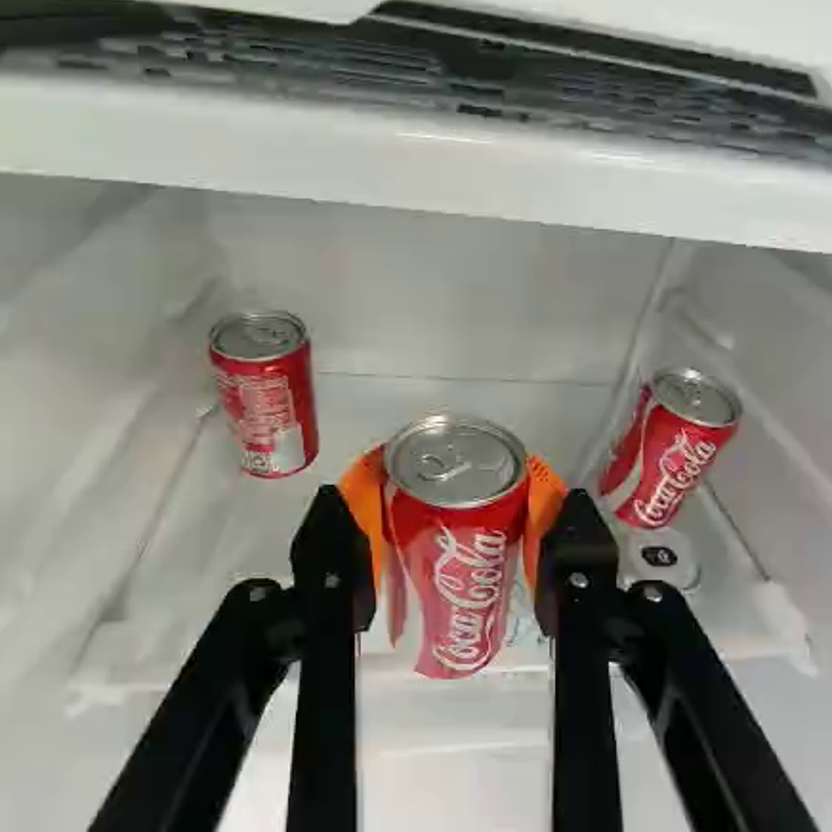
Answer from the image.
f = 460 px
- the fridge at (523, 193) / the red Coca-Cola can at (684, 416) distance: 21.1 cm
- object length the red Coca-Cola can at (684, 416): 10.8 cm
